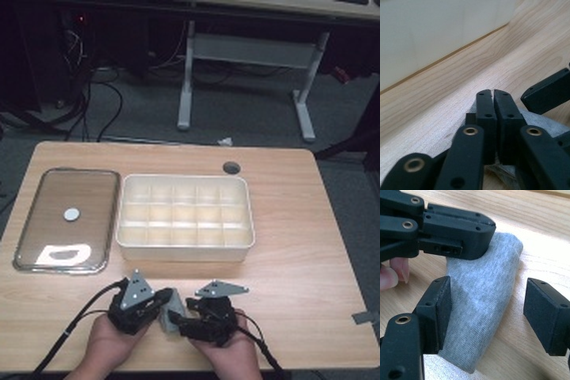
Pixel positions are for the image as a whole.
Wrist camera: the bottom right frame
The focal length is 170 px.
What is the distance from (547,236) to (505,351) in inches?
3.58

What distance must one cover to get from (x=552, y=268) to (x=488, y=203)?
3.83 inches

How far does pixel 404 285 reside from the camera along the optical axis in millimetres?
153

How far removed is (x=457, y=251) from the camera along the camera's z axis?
10.1 cm

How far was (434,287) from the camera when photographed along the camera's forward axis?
0.268 ft

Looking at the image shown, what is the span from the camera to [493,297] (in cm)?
8.6

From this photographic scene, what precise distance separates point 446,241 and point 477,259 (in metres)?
0.021

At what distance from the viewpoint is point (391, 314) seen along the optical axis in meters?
0.142

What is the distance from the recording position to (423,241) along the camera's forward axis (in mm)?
92

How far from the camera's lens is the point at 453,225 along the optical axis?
3.59 inches

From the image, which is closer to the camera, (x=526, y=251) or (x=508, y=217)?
(x=526, y=251)

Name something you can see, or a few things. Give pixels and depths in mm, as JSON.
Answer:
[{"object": "cloth", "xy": [484, 281], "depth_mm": 88}]

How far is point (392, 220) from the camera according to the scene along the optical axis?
0.274ft

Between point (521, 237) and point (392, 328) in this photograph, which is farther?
point (521, 237)

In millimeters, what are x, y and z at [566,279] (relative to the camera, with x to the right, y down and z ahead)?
(60, -3, 113)

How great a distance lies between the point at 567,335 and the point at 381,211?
11.7 centimetres

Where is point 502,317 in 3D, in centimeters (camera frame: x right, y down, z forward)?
(1.8, 2.2, 11.3)

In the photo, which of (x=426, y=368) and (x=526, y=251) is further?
(x=526, y=251)
